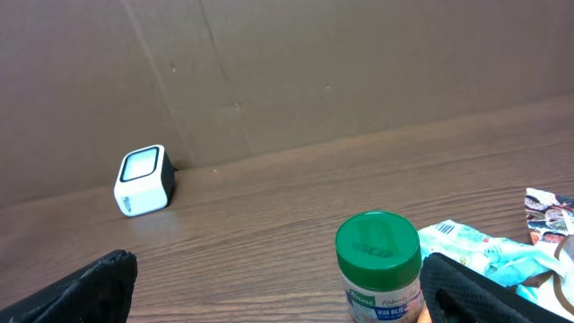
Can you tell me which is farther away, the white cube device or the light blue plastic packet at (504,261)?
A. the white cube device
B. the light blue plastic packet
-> A.
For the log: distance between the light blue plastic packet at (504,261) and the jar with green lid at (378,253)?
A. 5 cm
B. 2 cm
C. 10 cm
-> C.
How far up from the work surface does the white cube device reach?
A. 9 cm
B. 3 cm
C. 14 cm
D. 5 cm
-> A.
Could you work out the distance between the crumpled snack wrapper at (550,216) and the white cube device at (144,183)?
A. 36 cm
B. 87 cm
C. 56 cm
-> C.
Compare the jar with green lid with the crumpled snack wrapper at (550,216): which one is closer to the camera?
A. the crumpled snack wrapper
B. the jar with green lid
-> B.
